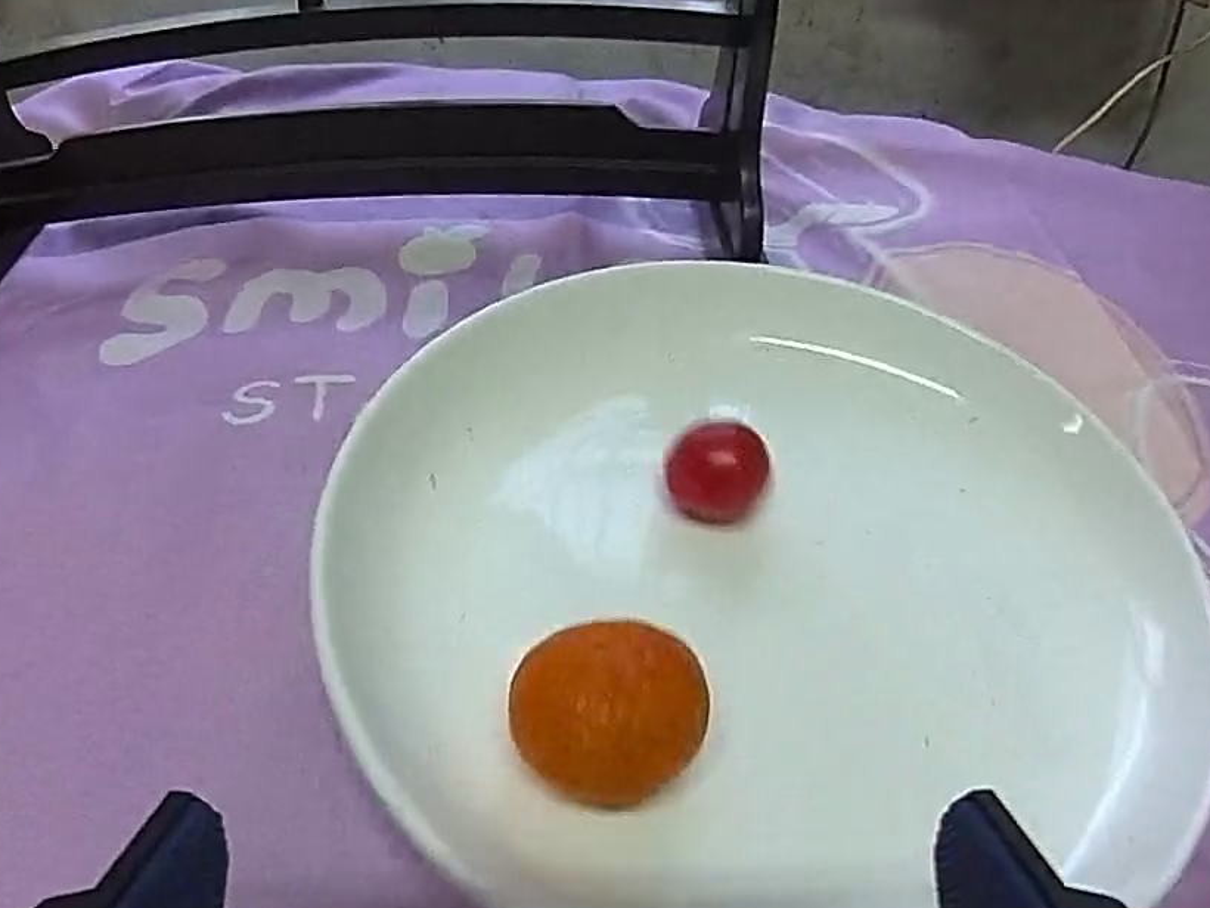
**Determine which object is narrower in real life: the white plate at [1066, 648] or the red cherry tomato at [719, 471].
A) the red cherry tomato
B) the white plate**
A)

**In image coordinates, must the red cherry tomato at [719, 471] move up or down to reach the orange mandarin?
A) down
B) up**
A)

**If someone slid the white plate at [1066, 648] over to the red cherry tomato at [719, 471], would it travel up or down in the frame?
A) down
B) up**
B)

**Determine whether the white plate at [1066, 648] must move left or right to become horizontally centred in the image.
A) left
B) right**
A)

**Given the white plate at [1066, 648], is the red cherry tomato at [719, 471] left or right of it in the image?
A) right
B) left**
B)

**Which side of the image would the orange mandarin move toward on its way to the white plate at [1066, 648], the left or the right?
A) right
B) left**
A)

